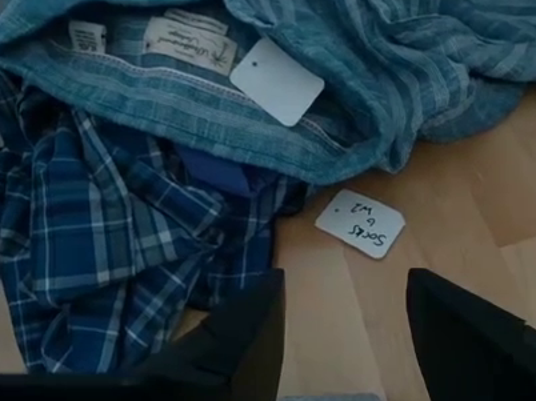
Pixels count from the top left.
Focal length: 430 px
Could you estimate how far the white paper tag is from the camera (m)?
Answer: 0.331 m.
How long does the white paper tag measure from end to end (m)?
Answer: 0.059 m.
